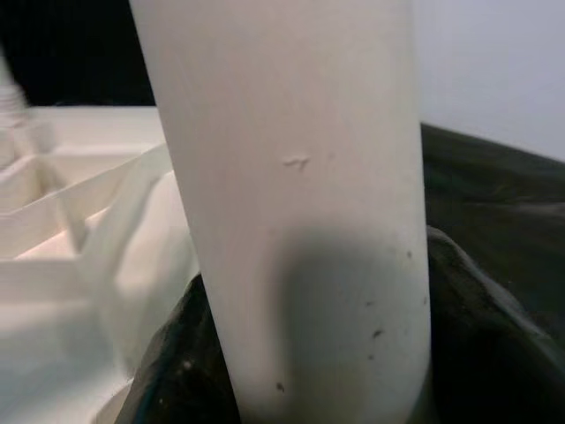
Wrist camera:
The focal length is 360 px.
[request] distance from camera to the spot at [506, 141]?
[reply] 39.7 cm
[request] Please report the distance between the lens and the leg at [292, 212].
[reply] 5.3 cm
[request] depth from camera for the spot at [190, 200]
[reply] 5.8 cm
